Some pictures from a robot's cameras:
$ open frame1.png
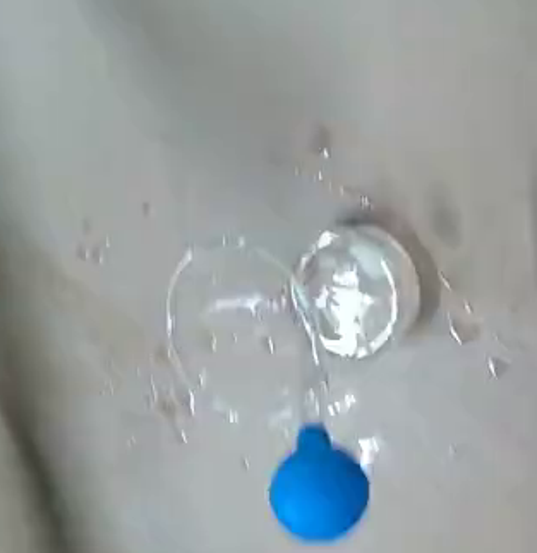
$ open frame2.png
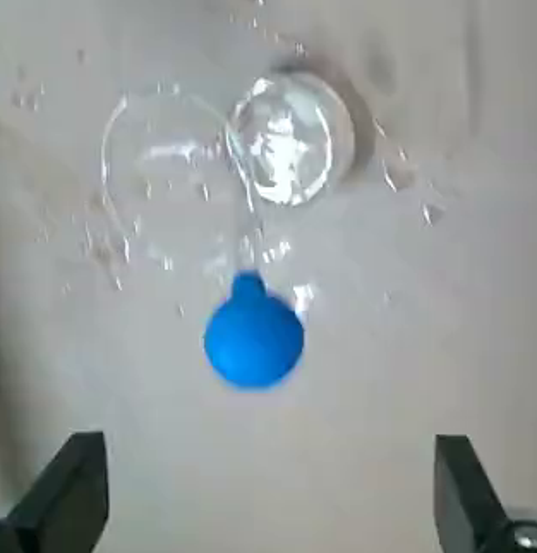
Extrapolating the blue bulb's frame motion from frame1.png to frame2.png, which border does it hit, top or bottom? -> Top
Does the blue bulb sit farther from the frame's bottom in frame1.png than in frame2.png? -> No
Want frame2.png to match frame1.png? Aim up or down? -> Up
